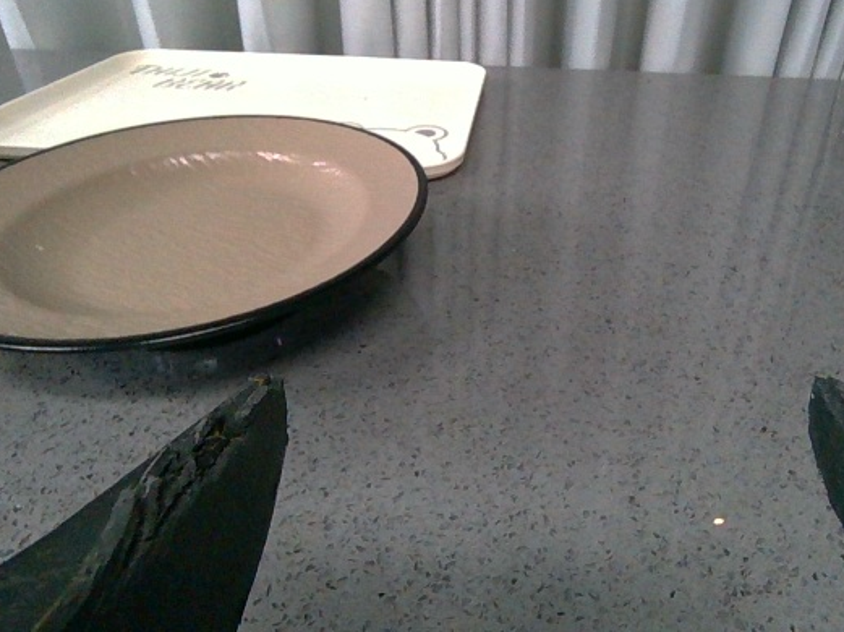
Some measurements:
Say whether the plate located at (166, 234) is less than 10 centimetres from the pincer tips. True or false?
False

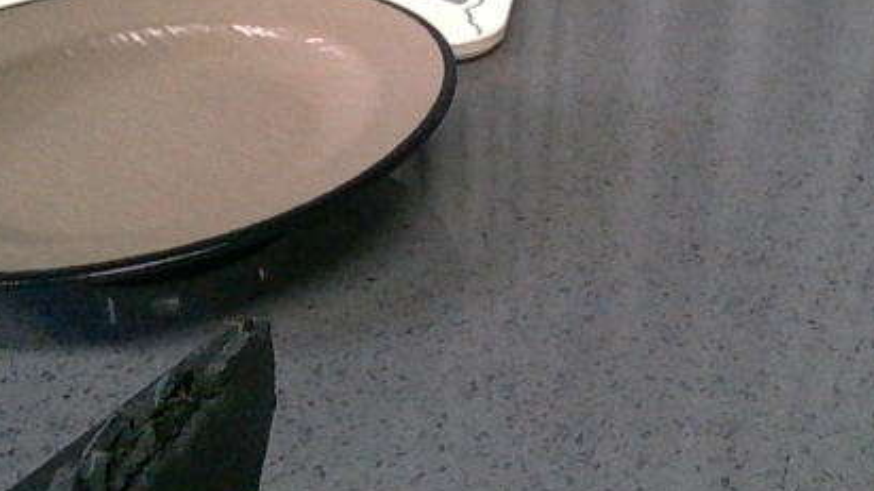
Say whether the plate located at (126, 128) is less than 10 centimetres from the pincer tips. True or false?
False

